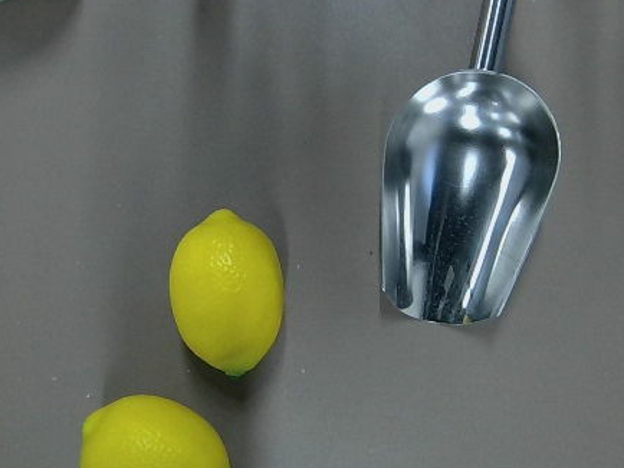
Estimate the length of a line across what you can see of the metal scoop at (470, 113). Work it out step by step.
Physical span ≈ 8.5 cm
Edges: (412, 96), (560, 140)
Span in pixels = √((560 - 412)² + (140 - 96)²) = 154 px
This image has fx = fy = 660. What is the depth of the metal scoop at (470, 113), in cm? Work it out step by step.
Depth = focal length · physical span / span in pixels = 660 · 8.5 / 154 = 36.4 cm
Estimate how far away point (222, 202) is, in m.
0.422
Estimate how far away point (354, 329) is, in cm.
40.7
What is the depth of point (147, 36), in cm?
43.8
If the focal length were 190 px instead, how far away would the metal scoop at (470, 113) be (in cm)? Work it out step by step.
Depth = focal length · physical span / span in pixels = 190 · 8.5 / 154 = 10.5 cm
